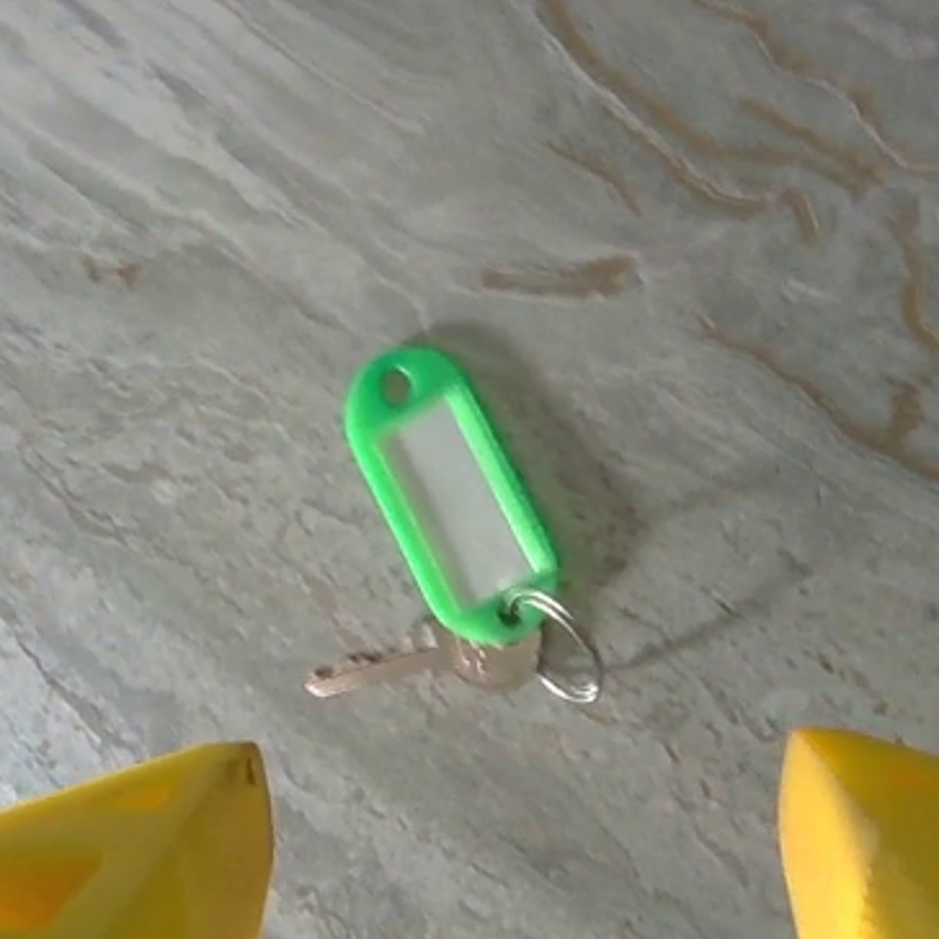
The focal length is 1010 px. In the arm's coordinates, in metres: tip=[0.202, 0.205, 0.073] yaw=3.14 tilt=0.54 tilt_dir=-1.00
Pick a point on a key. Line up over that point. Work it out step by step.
Key: at (447, 494)
Spot straight below the gripper: (647, 642)
Error right in the image ≈ -0.030 m
Error up in the image ≈ 0.022 m
Image right, in the arm's axes = (cos(yaw), sin(yaw)) = (cos(3.14), sin(3.14)) = (-1.000, 0.002)
Image up, in the arm's axes = (-sin(yaw), cos(yaw)) = (-0.002, -1.000)
Move = error right × image right + error up × image up = -0.030 × (-1.000, 0.002) + 0.022 × (-0.002, -1.000) = (0.030, -0.022) m
Goal = tip + move = (0.202, 0.205) + (0.030, -0.022) = (0.232, 0.183) m
Distance to move = √(0.030² + (-0.022)²) = 0.037 m
Lined up before the move (within 0.02 m)? 0.037 ≥ 0.02, so no
